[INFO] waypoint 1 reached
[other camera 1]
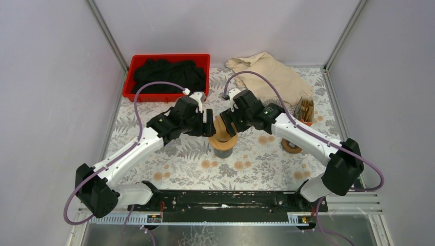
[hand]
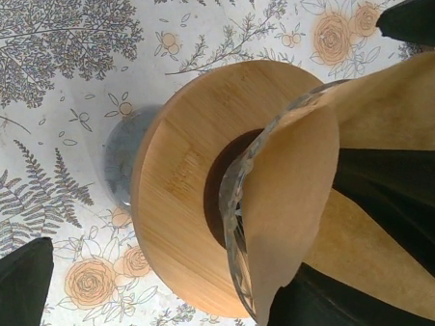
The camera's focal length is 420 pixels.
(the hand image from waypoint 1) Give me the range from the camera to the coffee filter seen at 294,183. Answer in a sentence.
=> Its depth is about 11.7 cm.
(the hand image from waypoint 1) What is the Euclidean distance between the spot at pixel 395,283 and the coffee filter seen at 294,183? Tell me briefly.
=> About 7.4 cm.
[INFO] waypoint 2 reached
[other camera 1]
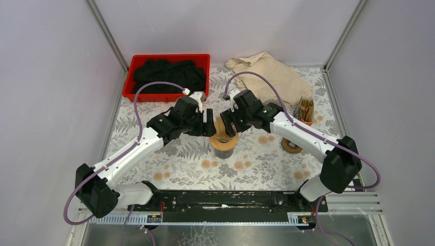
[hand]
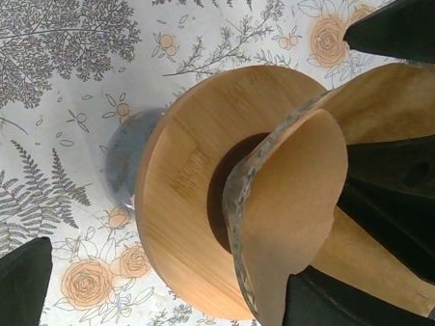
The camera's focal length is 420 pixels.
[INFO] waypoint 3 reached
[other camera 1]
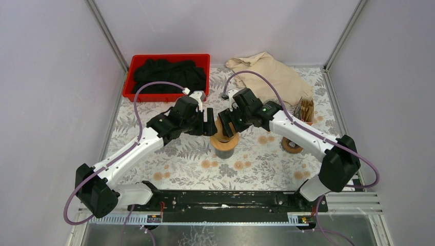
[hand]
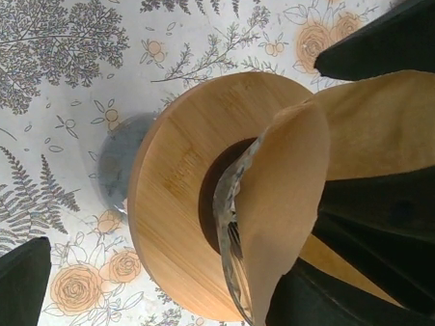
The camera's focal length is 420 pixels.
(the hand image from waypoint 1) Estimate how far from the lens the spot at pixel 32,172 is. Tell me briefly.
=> Looks like 27.6 cm.
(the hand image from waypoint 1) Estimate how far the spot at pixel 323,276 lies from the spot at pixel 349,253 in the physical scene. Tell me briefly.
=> roughly 6.3 cm
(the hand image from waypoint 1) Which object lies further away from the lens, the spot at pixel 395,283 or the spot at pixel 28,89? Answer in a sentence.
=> The spot at pixel 28,89 is farther.
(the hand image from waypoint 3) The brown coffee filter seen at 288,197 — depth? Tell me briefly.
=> 11.8 cm or so.
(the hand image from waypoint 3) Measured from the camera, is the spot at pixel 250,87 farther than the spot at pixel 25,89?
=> No
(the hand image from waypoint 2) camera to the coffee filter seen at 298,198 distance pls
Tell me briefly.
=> About 13.9 cm from the camera.
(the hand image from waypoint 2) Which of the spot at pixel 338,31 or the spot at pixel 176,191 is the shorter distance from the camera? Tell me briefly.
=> Should be the spot at pixel 176,191.
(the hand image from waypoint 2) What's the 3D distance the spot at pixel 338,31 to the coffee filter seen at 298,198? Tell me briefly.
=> About 29.2 cm.
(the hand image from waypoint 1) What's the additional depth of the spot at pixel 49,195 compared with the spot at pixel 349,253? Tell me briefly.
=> 11.7 cm.
